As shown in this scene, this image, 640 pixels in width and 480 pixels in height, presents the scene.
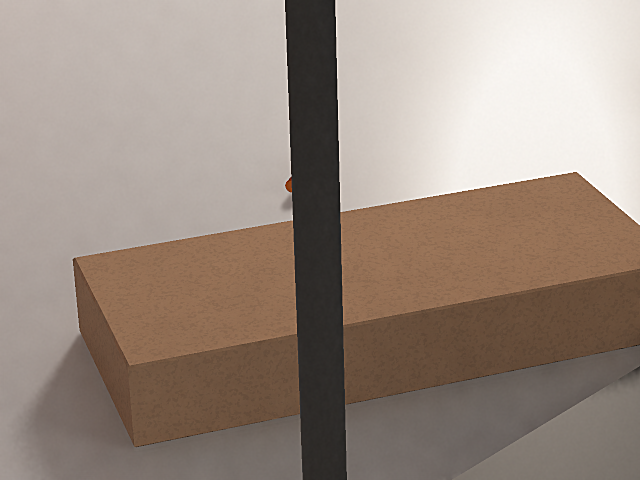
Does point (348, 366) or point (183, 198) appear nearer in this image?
point (348, 366)

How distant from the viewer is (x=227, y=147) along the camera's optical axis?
851mm

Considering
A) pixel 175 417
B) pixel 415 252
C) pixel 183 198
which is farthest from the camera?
pixel 183 198

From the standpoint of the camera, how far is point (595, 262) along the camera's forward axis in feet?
2.18

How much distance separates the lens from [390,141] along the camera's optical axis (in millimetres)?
853

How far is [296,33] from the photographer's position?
0.46 metres

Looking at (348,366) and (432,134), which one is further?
(432,134)

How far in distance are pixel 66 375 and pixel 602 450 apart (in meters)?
0.20

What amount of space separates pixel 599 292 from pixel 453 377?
6.1 centimetres

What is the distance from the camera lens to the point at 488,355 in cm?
65.3

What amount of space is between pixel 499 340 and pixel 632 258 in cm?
6.0

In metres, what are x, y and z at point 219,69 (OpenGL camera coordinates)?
(-0.052, 0.088, -0.944)

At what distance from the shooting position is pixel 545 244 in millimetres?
680

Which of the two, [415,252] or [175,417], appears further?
[415,252]

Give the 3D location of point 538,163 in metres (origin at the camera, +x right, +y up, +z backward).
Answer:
(0.099, 0.035, -0.825)

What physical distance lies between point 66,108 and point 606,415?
0.39 meters

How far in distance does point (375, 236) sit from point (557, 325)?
7.9cm

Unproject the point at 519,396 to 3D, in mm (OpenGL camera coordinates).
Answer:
(70, -55, -644)

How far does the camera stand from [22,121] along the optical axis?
0.89 m

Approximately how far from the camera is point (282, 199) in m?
0.80

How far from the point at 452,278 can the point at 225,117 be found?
257 millimetres

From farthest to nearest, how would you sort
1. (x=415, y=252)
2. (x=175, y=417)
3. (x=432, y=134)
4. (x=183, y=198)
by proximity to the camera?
(x=432, y=134), (x=183, y=198), (x=415, y=252), (x=175, y=417)

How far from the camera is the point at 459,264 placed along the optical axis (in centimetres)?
66.7
